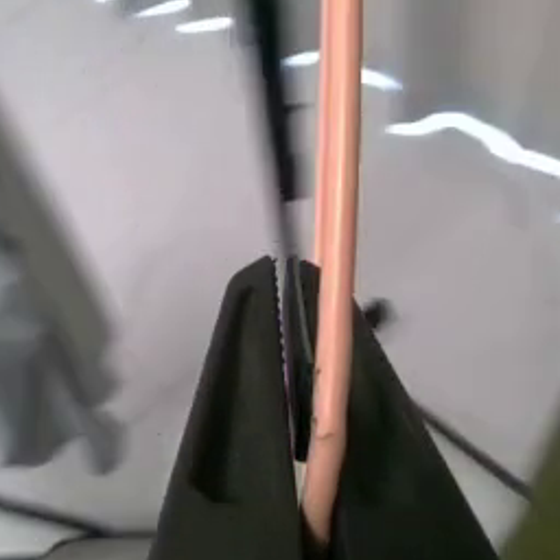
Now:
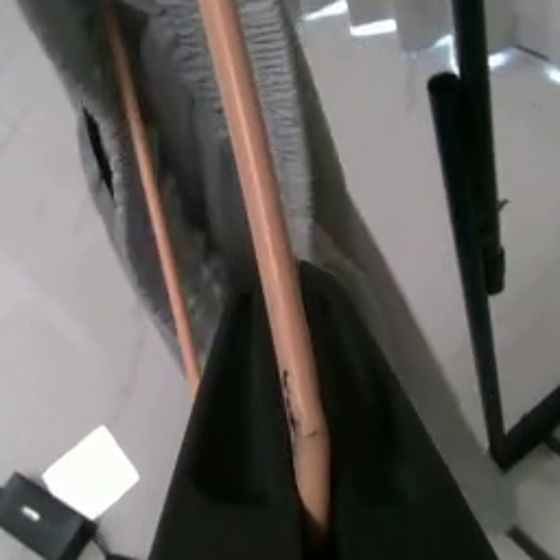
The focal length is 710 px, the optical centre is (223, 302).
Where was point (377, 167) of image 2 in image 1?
[201, 146]
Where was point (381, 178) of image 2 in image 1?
[205, 155]
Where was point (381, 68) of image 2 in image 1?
[207, 64]
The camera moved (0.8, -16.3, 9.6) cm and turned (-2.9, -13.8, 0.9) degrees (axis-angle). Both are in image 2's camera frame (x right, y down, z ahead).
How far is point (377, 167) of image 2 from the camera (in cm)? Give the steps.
In image 1: (201, 146)
Lens distortion: small
Without the rotation = (201, 146) rotated by (2.9, 13.8, -0.9) degrees = (372, 103)
Shift in y = 103 - 167 = -64 px
Pixels from centre = 103 - 302 = -199 px
Depth = (focal length * move down - pixels from centre * move ahead) / shift = (710 * (-16.3) - (-199) * 9.6) / (-64) = (-11573 - (-1910.4)) / (-64) = -9662.6 / (-64) = 151.0 cm
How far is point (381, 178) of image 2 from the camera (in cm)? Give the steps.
In image 1: (205, 155)
Lens distortion: small
Without the rotation = (205, 155) rotated by (2.9, 13.8, -0.9) degrees = (377, 112)
Shift in y = 112 - 178 = -66 px
Pixels from centre = 112 - 302 = -190 px
Depth = (focal length * move down - pixels from centre * move ahead) / shift = (710 * (-16.3) - (-190) * 9.6) / (-66) = (-11573 - (-1824)) / (-66) = -9749 / (-66) = 147.7 cm
